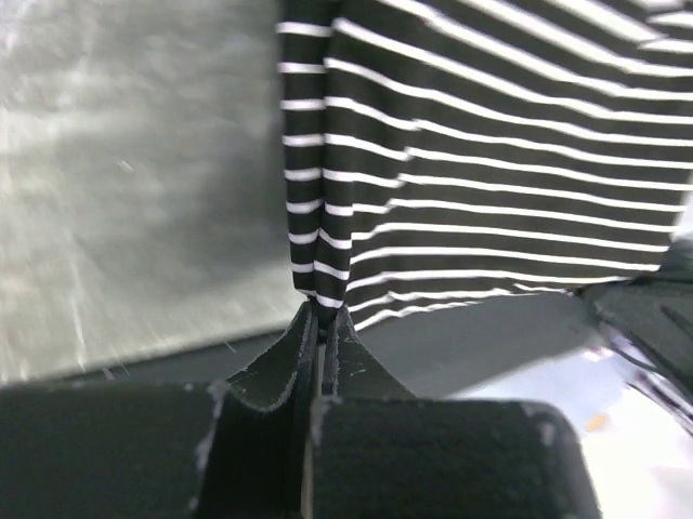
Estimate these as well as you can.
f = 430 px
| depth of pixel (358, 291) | 7.3 inches |
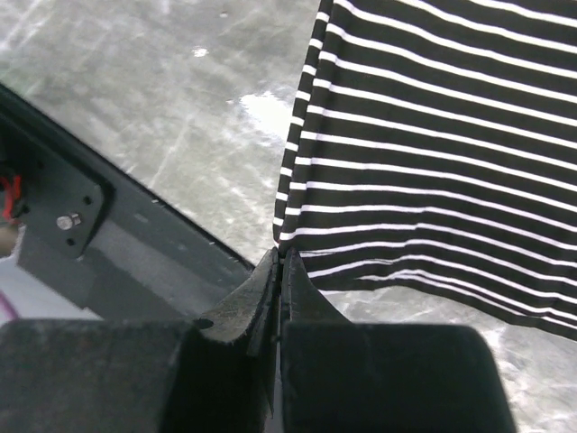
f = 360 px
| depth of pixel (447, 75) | 6.6 inches |
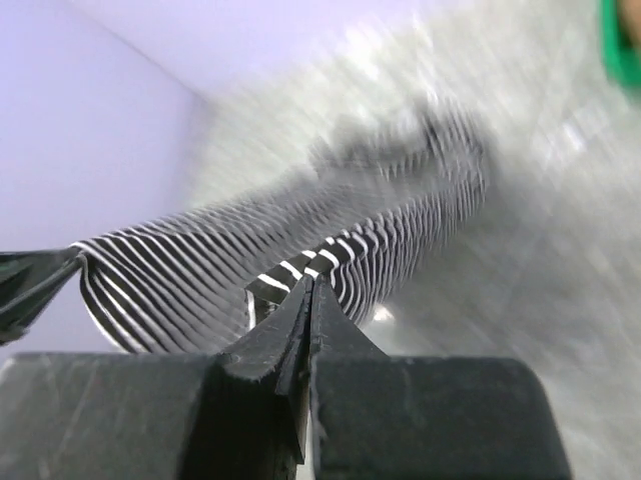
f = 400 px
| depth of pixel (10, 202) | 26.1 inches |
